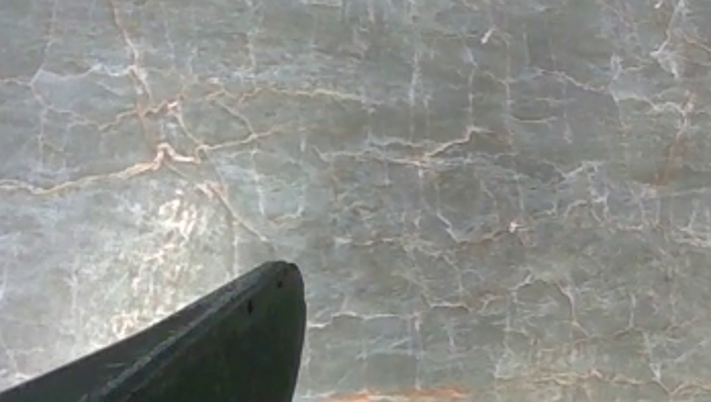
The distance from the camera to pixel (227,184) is 32.2 cm.
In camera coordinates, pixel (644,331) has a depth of 32.8 cm.
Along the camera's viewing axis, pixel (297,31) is 32.5 cm out.
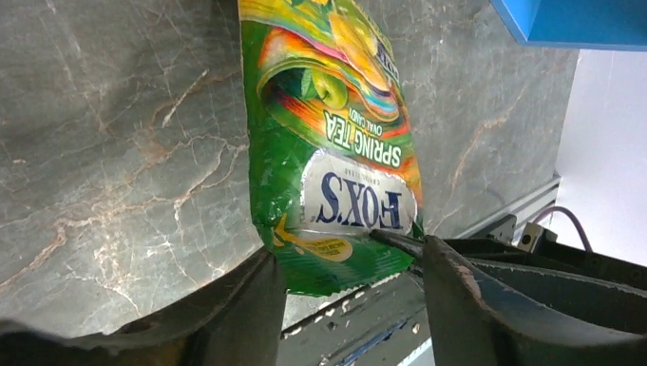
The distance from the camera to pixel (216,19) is 19.6 cm.
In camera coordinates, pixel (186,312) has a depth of 8.5 cm.
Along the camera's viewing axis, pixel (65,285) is 18.0 cm out.
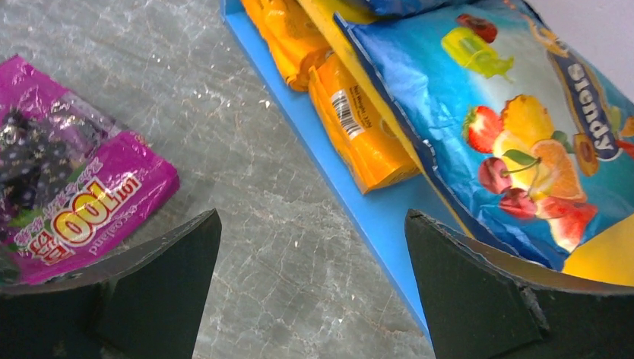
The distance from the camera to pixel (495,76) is 19.8 cm.
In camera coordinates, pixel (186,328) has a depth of 11.0 cm.
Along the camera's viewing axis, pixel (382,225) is 33.2 cm out.
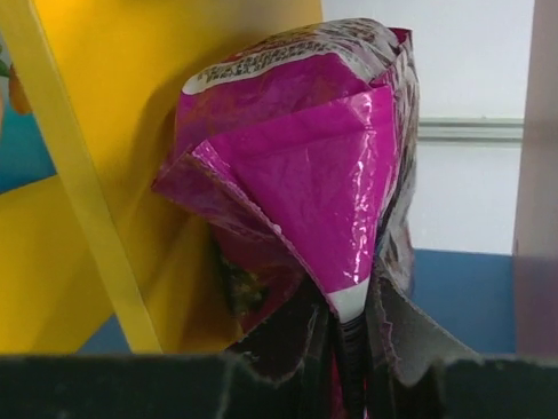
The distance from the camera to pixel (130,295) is 15.7 cm.
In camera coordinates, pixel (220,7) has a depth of 18.5 cm.
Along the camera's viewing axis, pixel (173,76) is 16.4 cm out.
